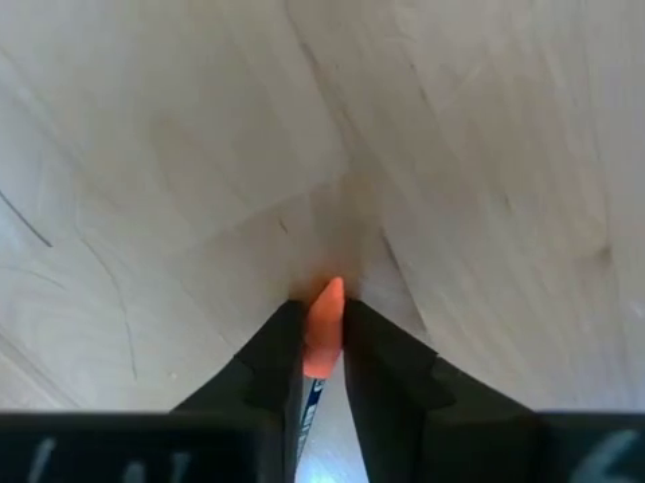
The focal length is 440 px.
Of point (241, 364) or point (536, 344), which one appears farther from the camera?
point (536, 344)

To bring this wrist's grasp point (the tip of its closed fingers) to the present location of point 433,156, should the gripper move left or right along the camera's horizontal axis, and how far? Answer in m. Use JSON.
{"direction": "right", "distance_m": 0.021}

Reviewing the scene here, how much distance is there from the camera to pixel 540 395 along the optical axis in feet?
0.430

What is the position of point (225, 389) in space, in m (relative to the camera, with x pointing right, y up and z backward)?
(-0.014, -0.021, -0.061)

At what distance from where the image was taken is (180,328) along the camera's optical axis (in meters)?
0.107

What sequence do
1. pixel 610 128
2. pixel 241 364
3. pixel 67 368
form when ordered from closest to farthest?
pixel 241 364 < pixel 610 128 < pixel 67 368

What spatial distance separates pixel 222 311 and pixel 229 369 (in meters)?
0.040

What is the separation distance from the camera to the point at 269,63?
3.05 inches

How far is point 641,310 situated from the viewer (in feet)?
0.383

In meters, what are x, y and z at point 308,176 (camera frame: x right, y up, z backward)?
(-0.003, 0.013, -0.089)

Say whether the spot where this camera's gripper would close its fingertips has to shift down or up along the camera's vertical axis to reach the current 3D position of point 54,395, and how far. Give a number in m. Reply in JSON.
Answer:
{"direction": "down", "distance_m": 0.025}

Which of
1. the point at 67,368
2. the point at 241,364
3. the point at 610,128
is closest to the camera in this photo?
the point at 241,364

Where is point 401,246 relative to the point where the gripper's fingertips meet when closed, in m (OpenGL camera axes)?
(0.016, 0.018, 0.009)

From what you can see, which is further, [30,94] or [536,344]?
[536,344]

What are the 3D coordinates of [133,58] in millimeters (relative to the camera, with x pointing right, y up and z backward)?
(-34, 33, -75)

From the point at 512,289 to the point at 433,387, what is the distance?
5.5 centimetres

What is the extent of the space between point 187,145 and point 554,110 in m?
0.072

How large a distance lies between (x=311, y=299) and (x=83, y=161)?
58 millimetres

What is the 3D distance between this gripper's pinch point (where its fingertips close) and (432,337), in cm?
2.8

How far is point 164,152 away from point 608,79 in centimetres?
8.5

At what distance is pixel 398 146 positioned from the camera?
0.088 meters

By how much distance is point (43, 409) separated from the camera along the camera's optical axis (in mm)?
119

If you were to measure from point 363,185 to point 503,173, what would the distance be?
2.9cm

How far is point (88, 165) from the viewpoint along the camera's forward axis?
84 mm

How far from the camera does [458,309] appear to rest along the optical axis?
0.111m

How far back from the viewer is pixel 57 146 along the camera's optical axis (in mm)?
81

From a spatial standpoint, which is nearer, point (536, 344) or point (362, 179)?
point (362, 179)
